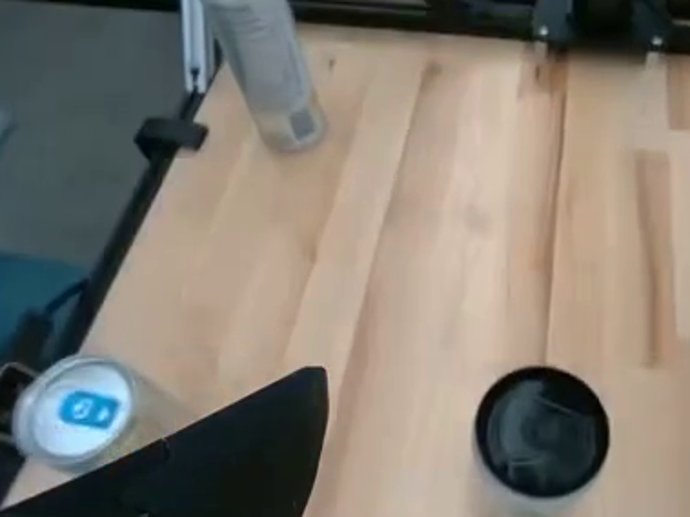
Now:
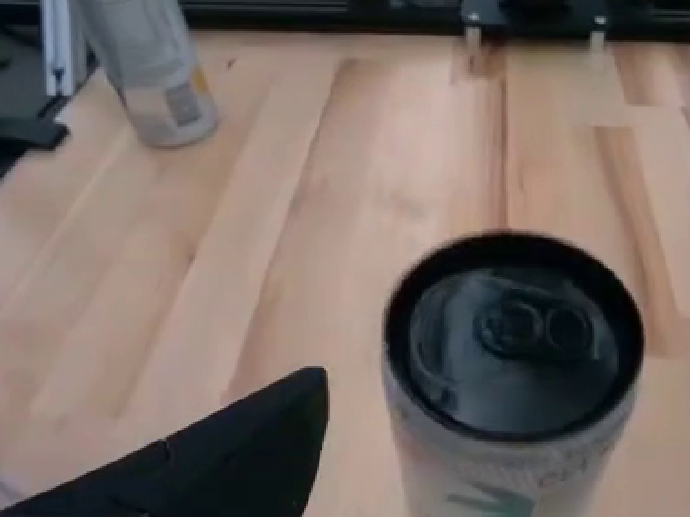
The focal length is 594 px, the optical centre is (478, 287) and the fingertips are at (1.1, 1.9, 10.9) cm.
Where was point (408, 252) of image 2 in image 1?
[476, 262]
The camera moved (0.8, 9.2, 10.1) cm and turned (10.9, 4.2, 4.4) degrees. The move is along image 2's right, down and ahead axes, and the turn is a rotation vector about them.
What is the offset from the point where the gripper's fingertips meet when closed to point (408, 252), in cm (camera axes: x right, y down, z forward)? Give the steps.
Match in image 1: (476, 262)
Lens distortion: small
With the camera's turn undone = (476, 262) rotated by (-10.9, -4.2, -4.4) degrees = (434, 378)
Shift in y = 378 − 252 = 126 px
Pixels from centre = 378 − 287 = 91 px
Depth = (focal length × move down − pixels from centre × move ahead) / shift = (594 × 9.2 − 91 × 10.1) / 126 = (5464.8 − 919.1) / 126 = 4545.7 / 126 = 36.1 cm
Right of the camera = (x − centre x) × depth / focal length = (408 − 478) × 36.1 / 594 = -4.3 cm
Down from the camera = (y − centre y) × depth / focal length = (252 − 287) × 36.1 / 594 = -2.1 cm
From the fingertips = (right, down, depth) − fingertips = (-4.3, -2.1, 36.1) − (1.1, 1.9, 10.9) = (-5.4, -4.0, 25.2) cm
Between the fingers? no
